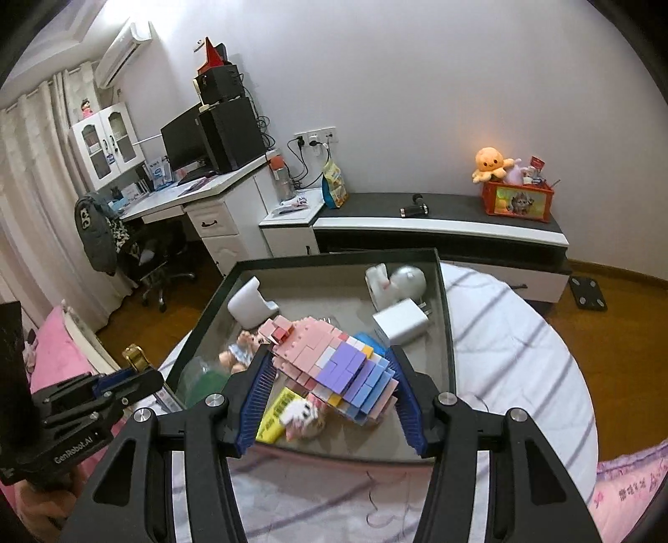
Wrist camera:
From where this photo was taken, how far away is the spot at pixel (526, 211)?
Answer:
84.3 cm.
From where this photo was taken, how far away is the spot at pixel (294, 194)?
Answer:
139.1 cm.
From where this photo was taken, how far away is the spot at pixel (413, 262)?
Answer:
29.7 cm.
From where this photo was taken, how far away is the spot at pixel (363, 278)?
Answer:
32.6 cm.
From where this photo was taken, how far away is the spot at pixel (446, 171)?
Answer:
108.3 cm.
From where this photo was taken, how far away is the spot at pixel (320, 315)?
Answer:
32.2 cm.
